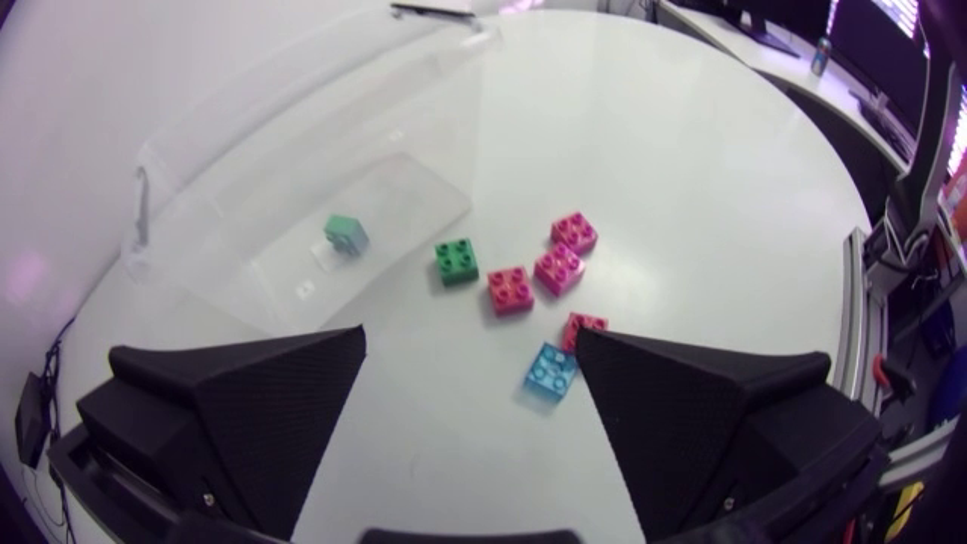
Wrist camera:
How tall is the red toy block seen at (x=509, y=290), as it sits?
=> The red toy block seen at (x=509, y=290) stands 2.2 centimetres high.
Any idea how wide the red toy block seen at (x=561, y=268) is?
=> A gripper closing on the red toy block seen at (x=561, y=268) needs an opening of about 3.6 centimetres.
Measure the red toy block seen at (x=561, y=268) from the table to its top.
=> The red toy block seen at (x=561, y=268) stands 2.3 centimetres high.
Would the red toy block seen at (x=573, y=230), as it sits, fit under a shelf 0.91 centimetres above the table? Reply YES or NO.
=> NO.
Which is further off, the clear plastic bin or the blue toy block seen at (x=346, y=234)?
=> Given the clear plastic bin and the blue toy block seen at (x=346, y=234), the farther one from the lens is the blue toy block.
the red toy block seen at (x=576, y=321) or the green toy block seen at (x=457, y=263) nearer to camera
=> Between the red toy block seen at (x=576, y=321) and the green toy block seen at (x=457, y=263), the one more in the foreground is the red toy block.
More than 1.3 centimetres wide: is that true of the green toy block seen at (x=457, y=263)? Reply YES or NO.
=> YES.
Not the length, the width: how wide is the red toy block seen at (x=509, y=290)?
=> The width across the red toy block seen at (x=509, y=290) works out to 3.1 centimetres.
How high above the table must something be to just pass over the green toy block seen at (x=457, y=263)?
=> The top of the green toy block seen at (x=457, y=263) is 2.2 centimetres above the table.
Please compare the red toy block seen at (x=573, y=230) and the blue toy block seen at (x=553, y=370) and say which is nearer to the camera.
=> When the red toy block seen at (x=573, y=230) and the blue toy block seen at (x=553, y=370) are compared by distance to the camera, the closer is the blue toy block.
